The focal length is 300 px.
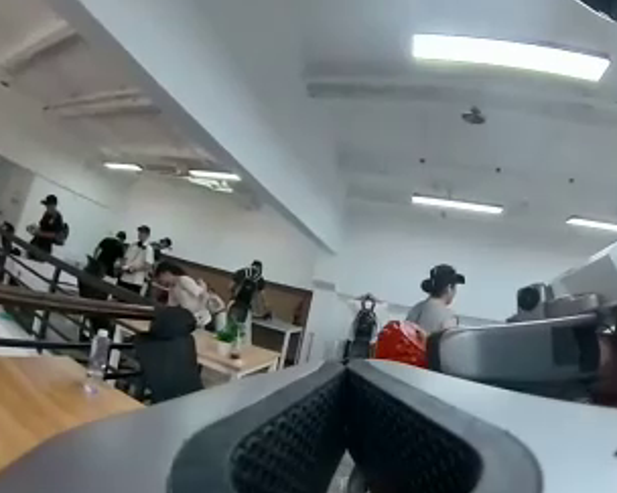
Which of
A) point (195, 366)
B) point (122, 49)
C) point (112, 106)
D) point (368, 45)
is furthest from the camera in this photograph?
point (112, 106)

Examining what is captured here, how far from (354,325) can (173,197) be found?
356.5 cm

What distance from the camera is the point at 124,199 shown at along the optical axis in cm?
521.5

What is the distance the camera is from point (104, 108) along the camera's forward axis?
12.011 ft

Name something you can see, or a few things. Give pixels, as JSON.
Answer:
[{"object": "strawberry", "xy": [402, 345]}]

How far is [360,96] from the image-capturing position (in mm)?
2520

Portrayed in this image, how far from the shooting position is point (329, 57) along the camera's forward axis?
2.264 m

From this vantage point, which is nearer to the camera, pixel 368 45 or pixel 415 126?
pixel 368 45

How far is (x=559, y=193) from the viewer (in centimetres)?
302.2

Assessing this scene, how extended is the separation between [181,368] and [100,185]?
4.865 metres

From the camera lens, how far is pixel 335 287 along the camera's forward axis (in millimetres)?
4125

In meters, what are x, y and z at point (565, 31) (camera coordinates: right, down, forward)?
(1.698, -1.442, 1.338)

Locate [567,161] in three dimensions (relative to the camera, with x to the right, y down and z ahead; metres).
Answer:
(2.713, -0.867, 2.480)

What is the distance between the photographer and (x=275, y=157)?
231.7 centimetres

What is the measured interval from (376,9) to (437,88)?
34.35 inches

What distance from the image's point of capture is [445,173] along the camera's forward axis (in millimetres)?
3353

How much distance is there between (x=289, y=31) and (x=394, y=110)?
1.190m

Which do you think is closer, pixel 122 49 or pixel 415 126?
pixel 122 49
